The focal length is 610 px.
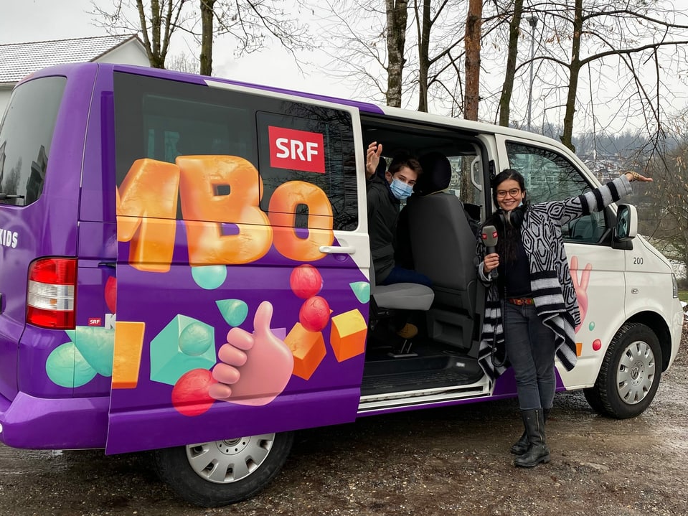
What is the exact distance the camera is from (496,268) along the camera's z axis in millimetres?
3702

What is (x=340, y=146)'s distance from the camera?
3.23 metres

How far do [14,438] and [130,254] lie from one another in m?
0.85

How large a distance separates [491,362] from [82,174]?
2593 millimetres

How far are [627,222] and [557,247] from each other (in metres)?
0.90

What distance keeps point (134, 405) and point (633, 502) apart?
2.62m

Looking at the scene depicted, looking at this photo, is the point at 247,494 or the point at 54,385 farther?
the point at 247,494

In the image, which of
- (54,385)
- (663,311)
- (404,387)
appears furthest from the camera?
(663,311)

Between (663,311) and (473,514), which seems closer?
(473,514)

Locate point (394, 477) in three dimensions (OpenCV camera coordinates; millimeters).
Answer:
(285, 1245, 3477)

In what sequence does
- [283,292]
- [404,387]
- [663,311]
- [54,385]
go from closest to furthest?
[54,385], [283,292], [404,387], [663,311]

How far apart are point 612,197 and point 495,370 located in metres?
1.28

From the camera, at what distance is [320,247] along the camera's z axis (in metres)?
3.04

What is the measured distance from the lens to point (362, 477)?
347cm

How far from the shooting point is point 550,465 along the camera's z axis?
3.74 metres

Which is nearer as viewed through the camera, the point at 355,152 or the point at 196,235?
the point at 196,235

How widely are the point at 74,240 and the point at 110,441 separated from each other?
841 mm

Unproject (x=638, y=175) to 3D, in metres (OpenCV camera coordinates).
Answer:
(1.82, -0.51, 3.79)

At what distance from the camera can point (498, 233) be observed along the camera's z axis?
3.76 meters

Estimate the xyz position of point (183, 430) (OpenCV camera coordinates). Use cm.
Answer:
(-71, 76, 271)

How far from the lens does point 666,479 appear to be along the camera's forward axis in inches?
141

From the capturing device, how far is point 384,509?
10.1 feet

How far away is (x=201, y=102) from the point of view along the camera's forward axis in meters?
2.81
